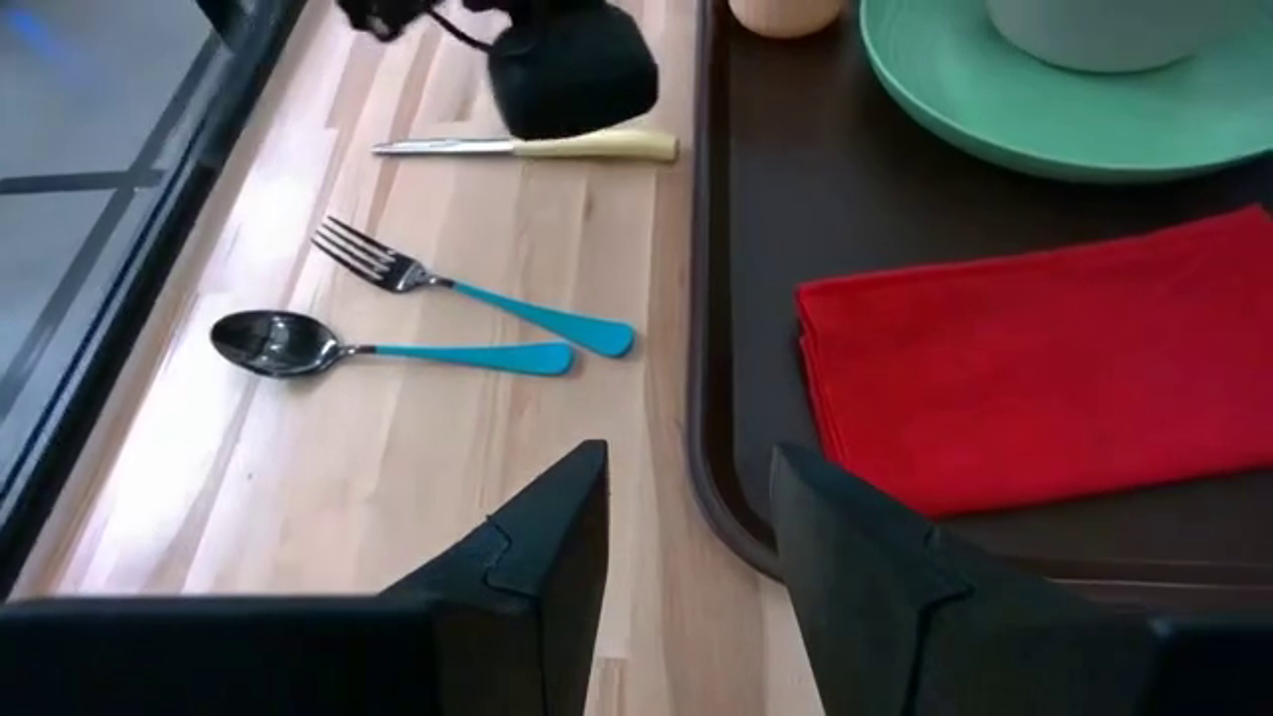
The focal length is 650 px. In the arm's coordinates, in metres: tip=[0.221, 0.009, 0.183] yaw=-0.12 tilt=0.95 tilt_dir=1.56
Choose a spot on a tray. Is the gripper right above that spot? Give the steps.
Tray: pixel (838, 191)
Going straight down, the gripper lands at: (735, 660)
Error right in the picture: about 0.078 m
Error up in the picture: about 0.241 m
Picture right, in the arm's axes = (cos(yaw), sin(yaw)) = (cos(-0.12), sin(-0.12)) = (0.993, -0.120)
Picture up, in the arm's axes = (-sin(yaw), cos(yaw)) = (0.120, 0.993)
Move = error right * picture right + error up * picture up = 0.078 * (0.993, -0.120) + 0.241 * (0.120, 0.993) = (0.106, 0.230) m
Target = tip + move = (0.221, 0.009) + (0.106, 0.230) = (0.327, 0.239) m
Length of the move = sqrt(0.106^2 + 0.230^2) = 0.253 m
Lined up (within 0.02 m)? 0.253 >= 0.02, so no
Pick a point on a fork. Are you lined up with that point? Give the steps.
Fork: pixel (378, 265)
Going straight down, the gripper lands at: (735, 660)
Error right in the picture: about -0.195 m
Error up in the picture: about 0.218 m
Picture right, in the arm's axes = (cos(yaw), sin(yaw)) = (cos(-0.12), sin(-0.12)) = (0.993, -0.120)
Picture up, in the arm's axes = (-sin(yaw), cos(yaw)) = (0.120, 0.993)
Move = error right * picture right + error up * picture up = -0.195 * (0.993, -0.120) + 0.218 * (0.120, 0.993) = (-0.167, 0.240) m
Target = tip + move = (0.221, 0.009) + (-0.167, 0.240) = (0.054, 0.249) m
Length of the move = sqrt((-0.167)^2 + 0.240^2) = 0.292 m
Lined up (within 0.02 m)? 0.292 >= 0.02, so no
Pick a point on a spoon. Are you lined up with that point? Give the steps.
Spoon: pixel (271, 341)
Going straight down, the gripper lands at: (735, 660)
Error right in the picture: about -0.237 m
Error up in the picture: about 0.160 m
Picture right, in the arm's axes = (cos(yaw), sin(yaw)) = (cos(-0.12), sin(-0.12)) = (0.993, -0.120)
Picture up, in the arm's axes = (-sin(yaw), cos(yaw)) = (0.120, 0.993)
Move = error right * picture right + error up * picture up = -0.237 * (0.993, -0.120) + 0.160 * (0.120, 0.993) = (-0.216, 0.187) m
Target = tip + move = (0.221, 0.009) + (-0.216, 0.187) = (0.005, 0.196) m
Length of the move = sqrt((-0.216)^2 + 0.187^2) = 0.286 m
Lined up (within 0.02 m)? 0.286 >= 0.02, so no
